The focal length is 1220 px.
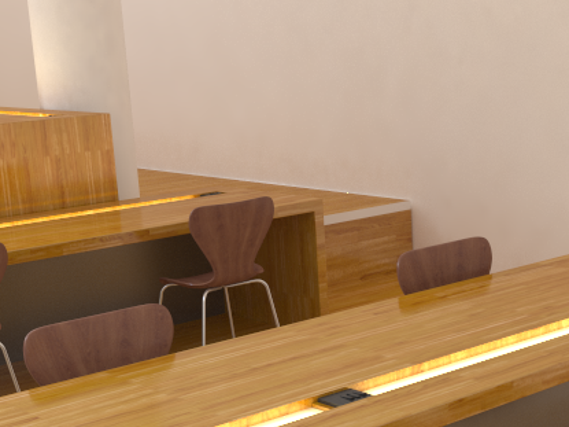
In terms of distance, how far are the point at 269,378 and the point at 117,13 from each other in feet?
12.1

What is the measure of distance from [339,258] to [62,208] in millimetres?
1581

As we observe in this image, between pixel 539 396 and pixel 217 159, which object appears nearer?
pixel 539 396

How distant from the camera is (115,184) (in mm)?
5536

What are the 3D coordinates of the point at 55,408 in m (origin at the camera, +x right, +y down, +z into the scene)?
(-0.47, 0.40, 2.52)

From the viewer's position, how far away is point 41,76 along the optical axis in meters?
5.98

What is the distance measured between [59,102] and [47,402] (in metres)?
3.54

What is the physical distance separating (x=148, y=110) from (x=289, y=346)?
5885 millimetres

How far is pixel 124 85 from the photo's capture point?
19.8 ft

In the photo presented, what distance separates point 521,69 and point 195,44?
9.09 ft

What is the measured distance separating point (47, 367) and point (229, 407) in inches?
22.8

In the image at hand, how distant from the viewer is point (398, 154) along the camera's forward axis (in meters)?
6.67

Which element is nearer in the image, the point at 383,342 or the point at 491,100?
the point at 383,342

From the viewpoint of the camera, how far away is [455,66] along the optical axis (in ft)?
20.5

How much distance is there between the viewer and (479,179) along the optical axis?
621cm

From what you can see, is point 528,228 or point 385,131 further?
point 385,131

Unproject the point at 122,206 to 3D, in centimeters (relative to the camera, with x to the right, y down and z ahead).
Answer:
(-69, -2, 537)

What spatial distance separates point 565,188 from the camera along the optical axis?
577cm

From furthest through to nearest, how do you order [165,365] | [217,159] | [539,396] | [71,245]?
[217,159], [71,245], [165,365], [539,396]

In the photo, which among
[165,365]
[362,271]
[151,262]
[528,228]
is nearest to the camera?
[165,365]

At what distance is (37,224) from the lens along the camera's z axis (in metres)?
4.97

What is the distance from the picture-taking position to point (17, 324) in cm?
524

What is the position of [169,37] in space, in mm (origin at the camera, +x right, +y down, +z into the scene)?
(-740, -1138, 8264)
